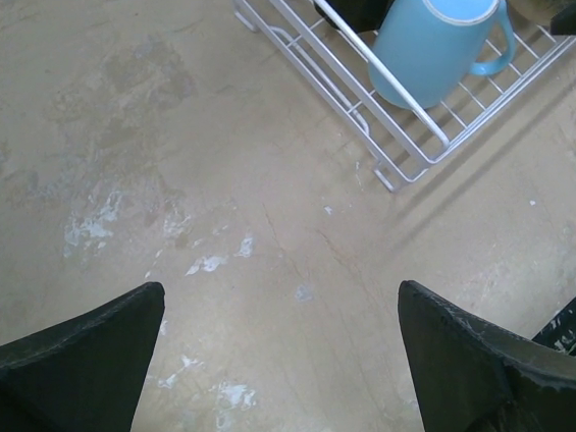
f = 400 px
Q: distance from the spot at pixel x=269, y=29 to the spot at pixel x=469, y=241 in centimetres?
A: ~28.3 centimeters
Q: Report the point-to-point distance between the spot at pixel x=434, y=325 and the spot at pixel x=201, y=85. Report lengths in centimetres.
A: ~36.7 centimeters
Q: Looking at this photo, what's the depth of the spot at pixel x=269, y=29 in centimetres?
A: ~37.2 centimeters
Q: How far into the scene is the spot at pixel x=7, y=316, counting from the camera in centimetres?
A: ~36.9 centimeters
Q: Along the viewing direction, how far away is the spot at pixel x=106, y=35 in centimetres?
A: ~41.7 centimeters
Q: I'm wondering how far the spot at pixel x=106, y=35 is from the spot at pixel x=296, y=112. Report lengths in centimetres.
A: ~21.3 centimeters
